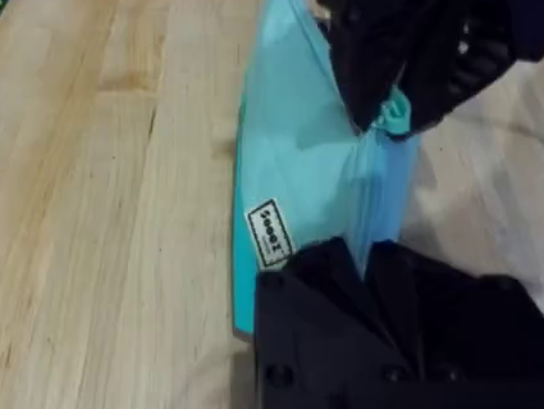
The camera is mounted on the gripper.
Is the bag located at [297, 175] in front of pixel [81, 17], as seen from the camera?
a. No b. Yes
b
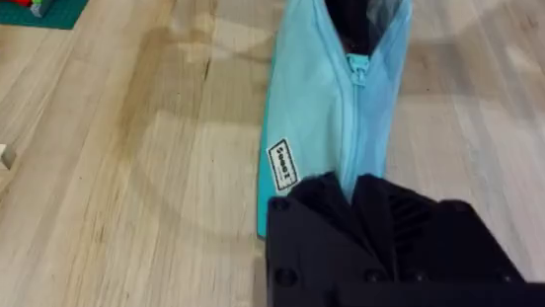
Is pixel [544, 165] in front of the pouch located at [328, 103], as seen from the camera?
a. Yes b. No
b
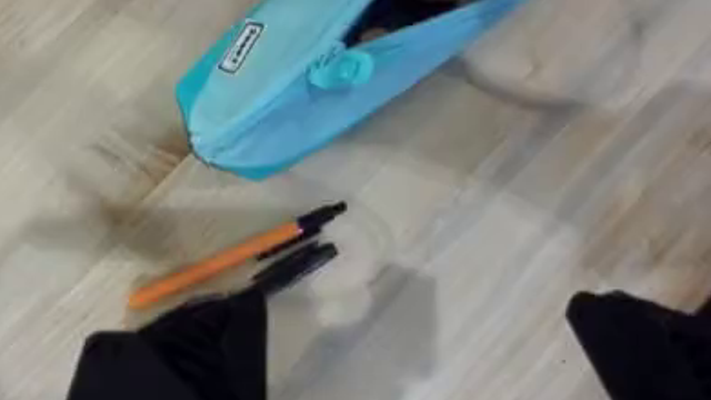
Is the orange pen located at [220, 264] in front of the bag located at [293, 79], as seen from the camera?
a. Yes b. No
b
